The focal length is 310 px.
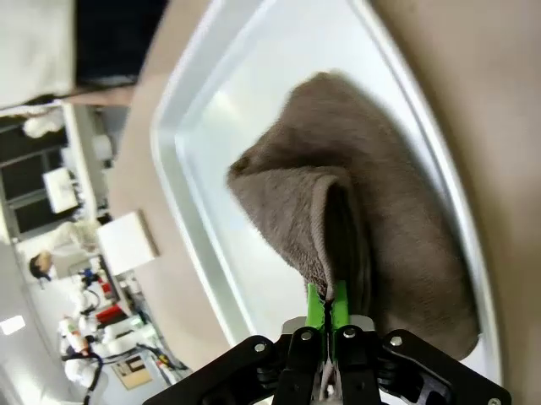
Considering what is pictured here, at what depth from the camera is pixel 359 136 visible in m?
0.129

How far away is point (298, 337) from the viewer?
9.9 centimetres

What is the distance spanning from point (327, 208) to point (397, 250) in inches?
1.48

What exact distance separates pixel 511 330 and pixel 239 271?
25.8cm

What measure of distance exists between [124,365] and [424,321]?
10.707ft

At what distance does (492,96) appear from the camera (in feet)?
0.298

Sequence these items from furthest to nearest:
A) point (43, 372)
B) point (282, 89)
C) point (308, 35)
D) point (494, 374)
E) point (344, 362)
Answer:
point (43, 372) > point (282, 89) > point (308, 35) > point (494, 374) > point (344, 362)

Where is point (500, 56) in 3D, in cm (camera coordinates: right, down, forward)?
(8.8, -5.8, 8.0)

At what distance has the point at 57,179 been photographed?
4.166 metres

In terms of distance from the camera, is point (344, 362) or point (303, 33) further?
point (303, 33)

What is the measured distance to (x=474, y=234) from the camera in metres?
0.108

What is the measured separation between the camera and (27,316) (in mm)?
3933

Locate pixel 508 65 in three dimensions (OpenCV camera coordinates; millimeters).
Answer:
(91, -55, 79)

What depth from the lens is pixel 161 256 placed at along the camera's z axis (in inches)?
22.23

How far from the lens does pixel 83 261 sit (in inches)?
197.88

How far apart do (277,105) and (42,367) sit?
543.6cm

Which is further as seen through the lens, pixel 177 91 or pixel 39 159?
pixel 39 159

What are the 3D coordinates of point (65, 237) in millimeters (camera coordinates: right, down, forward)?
(-1560, 202, 2053)

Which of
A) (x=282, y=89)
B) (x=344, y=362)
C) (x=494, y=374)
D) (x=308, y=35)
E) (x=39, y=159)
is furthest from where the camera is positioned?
(x=39, y=159)

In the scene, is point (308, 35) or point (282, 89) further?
point (282, 89)

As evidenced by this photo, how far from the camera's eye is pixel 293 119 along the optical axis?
145mm

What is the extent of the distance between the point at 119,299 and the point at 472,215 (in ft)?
7.529

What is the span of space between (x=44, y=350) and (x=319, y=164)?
5.929m
